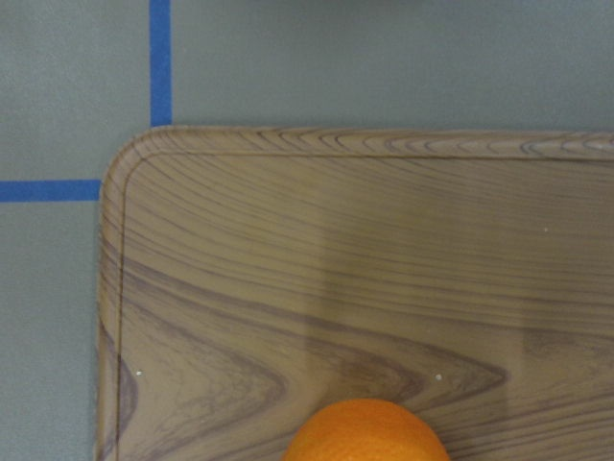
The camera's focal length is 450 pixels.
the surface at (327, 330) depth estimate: 8 in.
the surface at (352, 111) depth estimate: 8 in.
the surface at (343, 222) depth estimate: 8 in.
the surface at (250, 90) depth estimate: 8 in.
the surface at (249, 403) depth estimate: 8 in.
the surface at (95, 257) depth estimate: 8 in.
